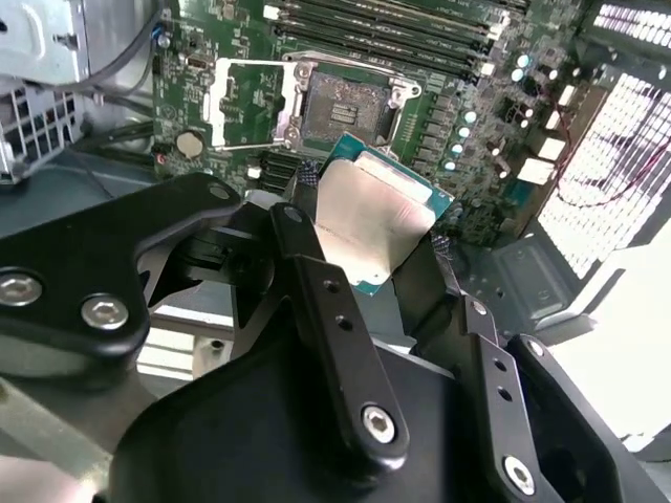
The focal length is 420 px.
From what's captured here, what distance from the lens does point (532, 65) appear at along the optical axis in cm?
29.2

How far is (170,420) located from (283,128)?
28.6cm

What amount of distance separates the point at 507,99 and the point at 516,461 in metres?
0.30

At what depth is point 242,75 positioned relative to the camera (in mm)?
302

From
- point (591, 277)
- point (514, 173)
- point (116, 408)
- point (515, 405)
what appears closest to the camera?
point (116, 408)

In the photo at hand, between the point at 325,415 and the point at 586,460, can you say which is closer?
the point at 325,415

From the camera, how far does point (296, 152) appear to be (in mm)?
334

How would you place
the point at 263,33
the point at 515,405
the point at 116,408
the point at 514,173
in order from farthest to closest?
the point at 514,173 → the point at 263,33 → the point at 515,405 → the point at 116,408

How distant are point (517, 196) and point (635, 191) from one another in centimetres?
11.7

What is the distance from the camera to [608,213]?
0.25 meters

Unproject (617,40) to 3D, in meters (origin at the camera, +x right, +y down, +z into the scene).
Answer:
(0.165, -0.122, 0.239)

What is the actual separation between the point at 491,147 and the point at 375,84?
0.338 ft

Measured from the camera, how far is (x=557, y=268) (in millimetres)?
284

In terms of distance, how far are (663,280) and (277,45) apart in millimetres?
279

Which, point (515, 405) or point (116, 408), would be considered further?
point (515, 405)

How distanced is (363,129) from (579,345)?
208 mm

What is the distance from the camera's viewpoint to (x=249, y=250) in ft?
0.34

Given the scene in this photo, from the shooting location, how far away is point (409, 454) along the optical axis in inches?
2.65

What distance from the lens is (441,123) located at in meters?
0.32

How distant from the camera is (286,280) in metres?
0.09

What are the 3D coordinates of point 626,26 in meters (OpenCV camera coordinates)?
(0.165, -0.126, 0.233)

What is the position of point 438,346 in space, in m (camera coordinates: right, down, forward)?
(0.029, 0.027, 0.114)

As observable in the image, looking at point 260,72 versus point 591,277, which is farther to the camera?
point 260,72
